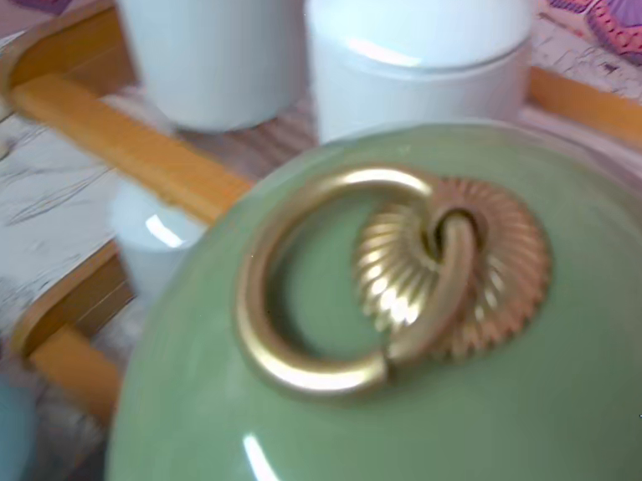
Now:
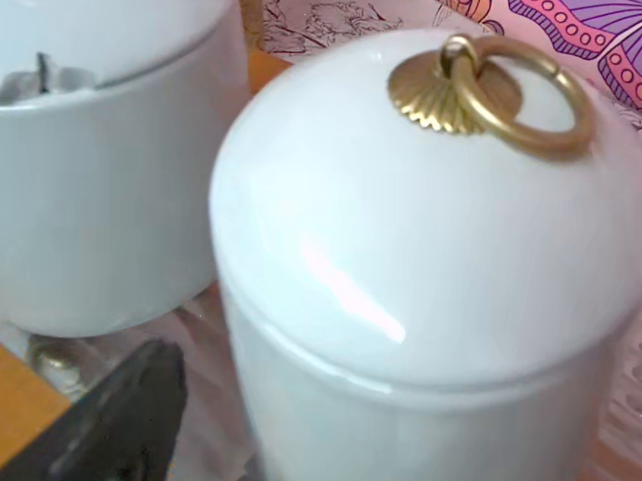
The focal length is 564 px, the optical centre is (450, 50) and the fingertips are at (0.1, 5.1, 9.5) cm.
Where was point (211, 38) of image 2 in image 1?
out of view
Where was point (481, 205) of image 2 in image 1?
[443, 3]
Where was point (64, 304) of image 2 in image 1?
[210, 104]
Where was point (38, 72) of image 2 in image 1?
out of view
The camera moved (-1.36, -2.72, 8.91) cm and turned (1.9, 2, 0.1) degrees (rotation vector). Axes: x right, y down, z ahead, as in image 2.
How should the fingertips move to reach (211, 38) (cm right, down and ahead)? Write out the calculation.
In image 1: out of view, so can't triangulate
Depth ≈ 12.6 cm
Right of the camera = (x - centre x) × depth / focal length = (211 - 450) × 12.6 / 564 = -5.3 cm
Down from the camera = (y - centre y) × depth / focal length = (38 - 50) × 12.6 / 564 = -0.3 cm
From the fingertips = (right, down, depth) - fingertips = (-5.3, -0.3, 12.6) - (0.1, 5.1, 9.5) = (-5.4, -5.4, 3.1) cm
Between the fingers? no
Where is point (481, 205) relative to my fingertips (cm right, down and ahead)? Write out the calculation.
In image 1: (443, 3)
Lens distortion: small, but non-square pixels can throw off triangulation
Depth ≈ 7.8 cm
Right of the camera = (x - centre x) × depth / focal length = (481 - 450) × 7.8 / 564 = 0.4 cm
Down from the camera = (y - centre y) × depth / focal length = (205 - 50) × 7.8 / 564 = 2.1 cm
From the fingertips = (right, down, depth) - fingertips = (0.4, 2.1, 7.8) - (0.1, 5.1, 9.5) = (0.3, -3.0, -1.7) cm
Between the fingers? no
